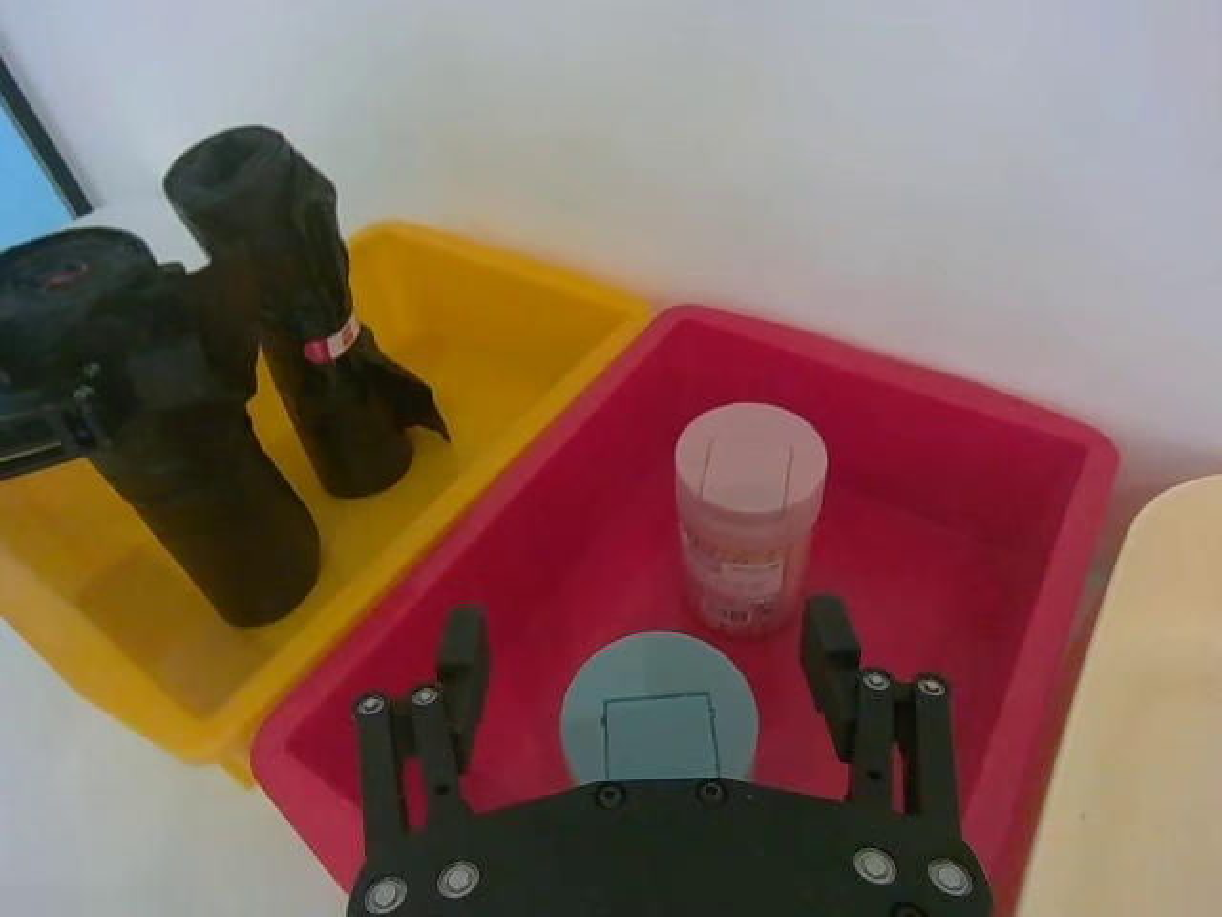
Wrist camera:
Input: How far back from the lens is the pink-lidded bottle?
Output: 0.243 m
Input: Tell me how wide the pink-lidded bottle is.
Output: 0.043 m
